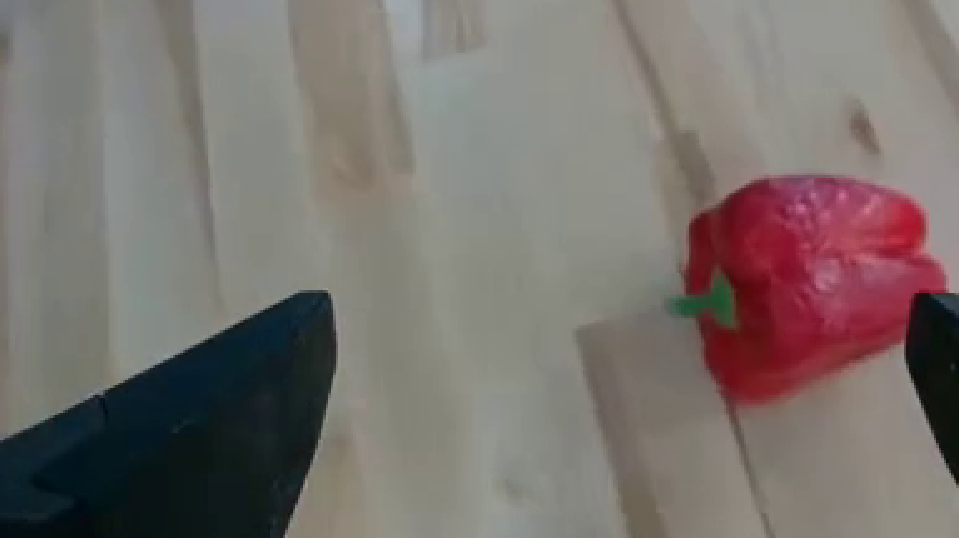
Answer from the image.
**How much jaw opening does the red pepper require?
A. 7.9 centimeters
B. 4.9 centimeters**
A

